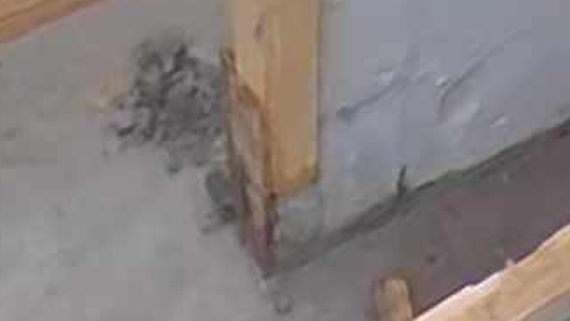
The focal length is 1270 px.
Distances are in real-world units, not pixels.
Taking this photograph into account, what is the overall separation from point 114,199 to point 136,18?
9.54 inches

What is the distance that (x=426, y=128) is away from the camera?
1.298 m

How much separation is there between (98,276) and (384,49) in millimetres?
403

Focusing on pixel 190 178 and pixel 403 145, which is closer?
pixel 403 145

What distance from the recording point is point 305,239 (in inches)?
51.05

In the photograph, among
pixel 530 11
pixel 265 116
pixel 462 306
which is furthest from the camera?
pixel 530 11

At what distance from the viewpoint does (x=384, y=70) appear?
1202 millimetres

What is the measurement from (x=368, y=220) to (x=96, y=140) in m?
0.330

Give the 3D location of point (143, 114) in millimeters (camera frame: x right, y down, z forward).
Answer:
(-163, -54, 1465)

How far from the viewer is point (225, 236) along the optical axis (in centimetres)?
139.5

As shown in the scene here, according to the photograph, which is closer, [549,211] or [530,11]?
[530,11]

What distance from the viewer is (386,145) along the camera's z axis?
128.0 centimetres

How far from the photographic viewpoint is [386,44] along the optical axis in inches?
46.44

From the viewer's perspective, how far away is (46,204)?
1391 mm

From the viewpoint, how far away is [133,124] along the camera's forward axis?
146.1cm

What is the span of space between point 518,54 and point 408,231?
0.219m

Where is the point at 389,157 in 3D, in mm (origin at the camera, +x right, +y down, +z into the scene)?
(105, -2, 1299)

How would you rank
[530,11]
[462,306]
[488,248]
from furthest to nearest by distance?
[488,248] > [530,11] > [462,306]

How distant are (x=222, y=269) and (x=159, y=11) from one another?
0.346 m

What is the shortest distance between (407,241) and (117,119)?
36.2 centimetres

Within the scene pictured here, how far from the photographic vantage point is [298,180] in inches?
48.97

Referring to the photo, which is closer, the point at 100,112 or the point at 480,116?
the point at 480,116

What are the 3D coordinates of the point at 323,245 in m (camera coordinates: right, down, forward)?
(0.039, 0.088, 1.321)
